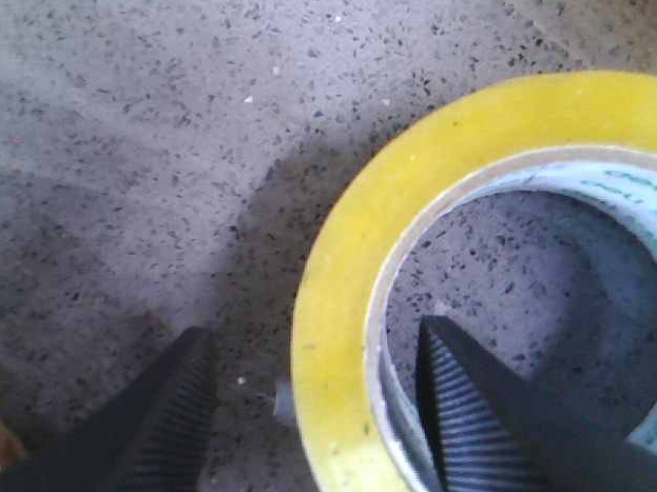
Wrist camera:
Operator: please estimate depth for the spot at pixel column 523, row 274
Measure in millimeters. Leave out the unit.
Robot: 155
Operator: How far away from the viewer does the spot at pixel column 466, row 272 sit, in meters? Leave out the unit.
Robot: 0.158
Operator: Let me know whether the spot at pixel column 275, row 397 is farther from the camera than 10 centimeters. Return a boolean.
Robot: True
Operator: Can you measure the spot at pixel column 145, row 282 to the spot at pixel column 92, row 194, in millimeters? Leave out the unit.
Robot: 37
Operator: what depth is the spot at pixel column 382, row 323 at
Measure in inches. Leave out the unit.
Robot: 4.6
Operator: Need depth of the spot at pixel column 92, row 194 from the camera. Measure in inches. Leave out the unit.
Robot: 7.1
